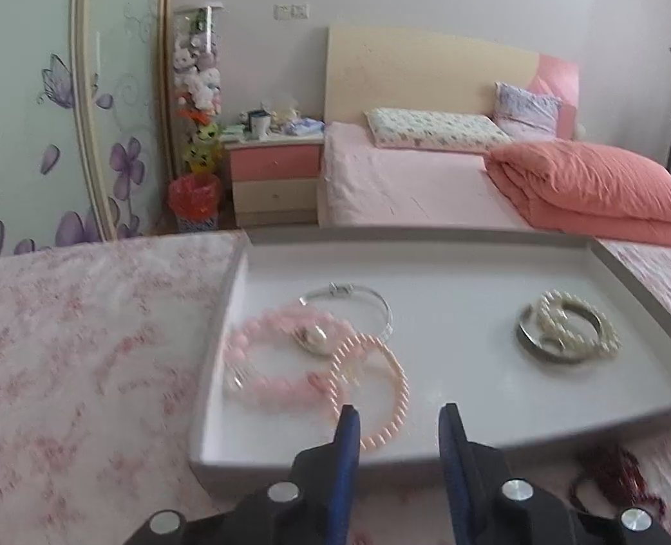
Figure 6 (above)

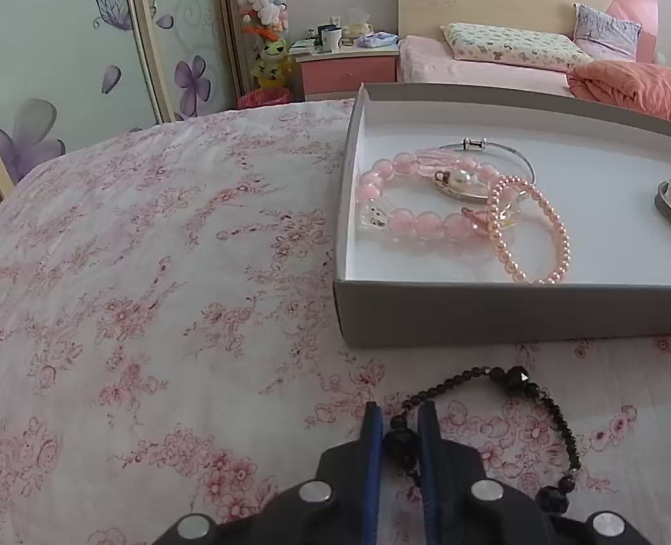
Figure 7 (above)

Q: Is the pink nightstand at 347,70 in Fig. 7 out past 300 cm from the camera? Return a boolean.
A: false
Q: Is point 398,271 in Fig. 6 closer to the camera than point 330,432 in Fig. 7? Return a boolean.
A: false
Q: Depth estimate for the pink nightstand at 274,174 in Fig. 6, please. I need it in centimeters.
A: 187.4 cm
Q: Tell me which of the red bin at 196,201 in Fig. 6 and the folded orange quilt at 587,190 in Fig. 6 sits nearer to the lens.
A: the folded orange quilt
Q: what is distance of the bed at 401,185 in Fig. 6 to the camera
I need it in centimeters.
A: 132.6 cm
